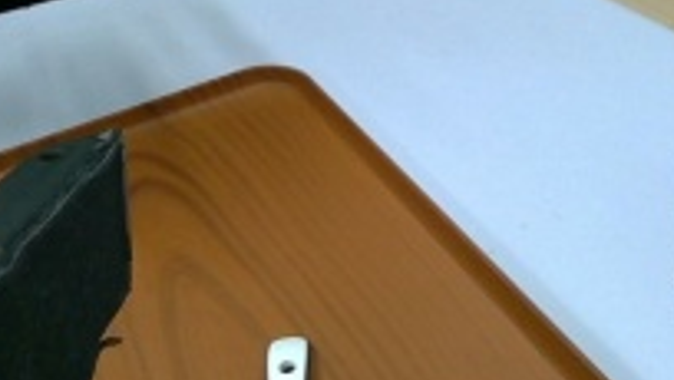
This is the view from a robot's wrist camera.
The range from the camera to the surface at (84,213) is 7.7 cm.
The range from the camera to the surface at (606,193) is 36.0 cm.
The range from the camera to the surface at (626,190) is 36.2 cm.
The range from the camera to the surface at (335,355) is 30.1 cm.
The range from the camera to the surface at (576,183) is 36.8 cm.
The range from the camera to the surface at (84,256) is 7.8 cm.
